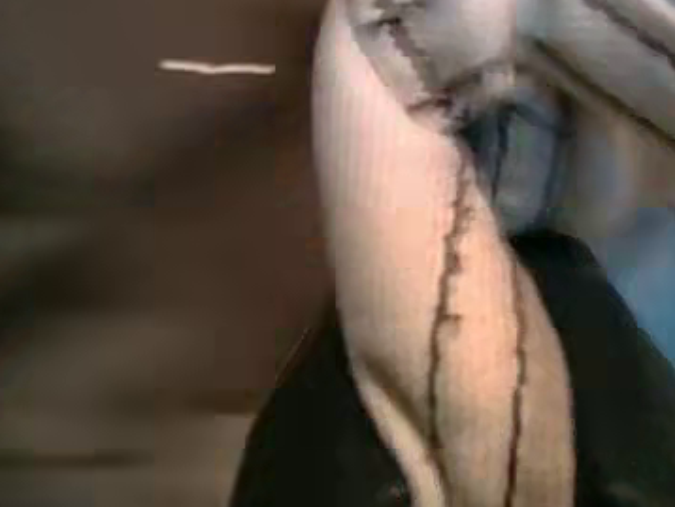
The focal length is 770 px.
- How far is the spot at (428,142) from me, looking through this camera?
- ~6.3cm
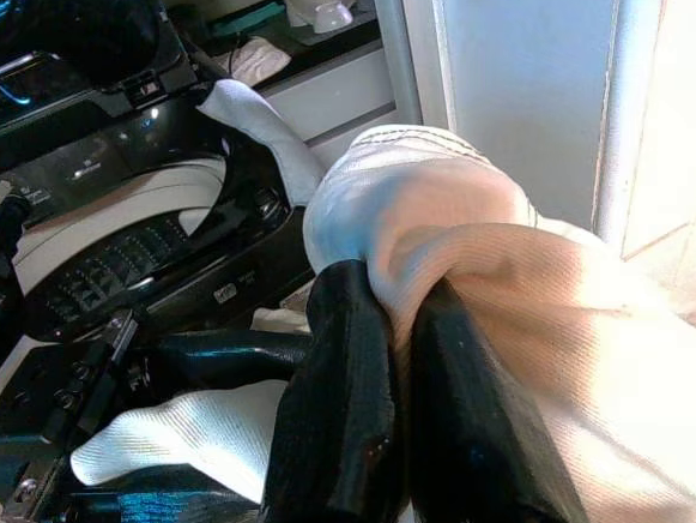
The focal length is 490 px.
- How far is the spot at (194,130) from me, looking through this camera?
- ~65.0cm
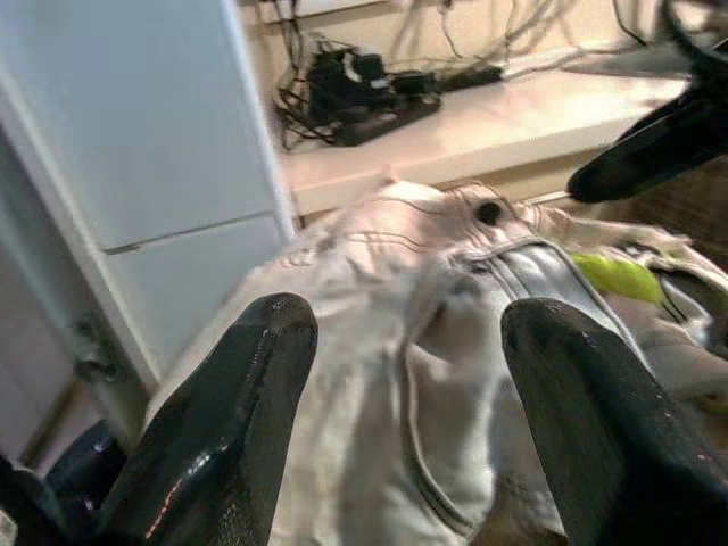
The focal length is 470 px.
- How far is the spot at (110,123) from me, looking through this camera?
- ~27.8cm
